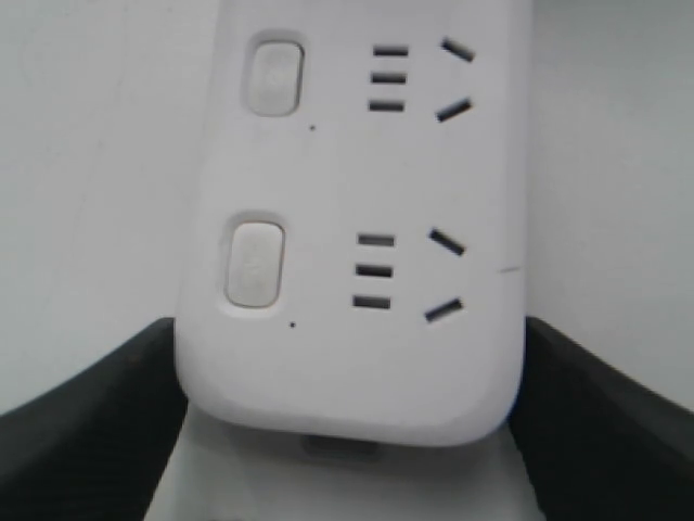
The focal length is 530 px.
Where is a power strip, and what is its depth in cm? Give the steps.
Position in the image: (347, 359)
Edge pixels: (194, 217), (525, 224)
Size in pixels = √((525 - 194)² + (224 - 217)²) = 331 px
Real size ≈ 6.8 cm
Distance = focal length × real size / size in pixels = 530 × 6.8 / 331 = 10.9 cm
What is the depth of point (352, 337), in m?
0.103
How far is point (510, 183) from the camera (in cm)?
10.8
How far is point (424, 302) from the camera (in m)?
0.103
